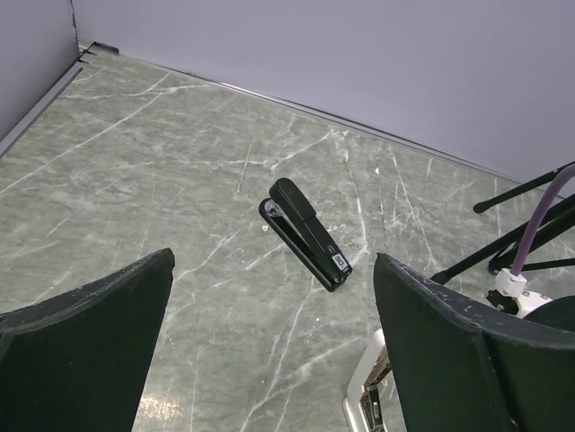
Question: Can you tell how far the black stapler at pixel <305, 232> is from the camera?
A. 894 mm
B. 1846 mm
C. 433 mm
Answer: C.

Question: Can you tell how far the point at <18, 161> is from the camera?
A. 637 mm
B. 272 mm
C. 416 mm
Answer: C.

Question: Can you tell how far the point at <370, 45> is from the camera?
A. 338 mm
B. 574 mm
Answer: B.

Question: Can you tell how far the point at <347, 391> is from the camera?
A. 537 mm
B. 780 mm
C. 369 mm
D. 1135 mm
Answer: C.

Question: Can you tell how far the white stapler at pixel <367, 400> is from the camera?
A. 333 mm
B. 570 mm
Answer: A.

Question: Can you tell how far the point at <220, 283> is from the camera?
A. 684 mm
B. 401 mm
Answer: B.

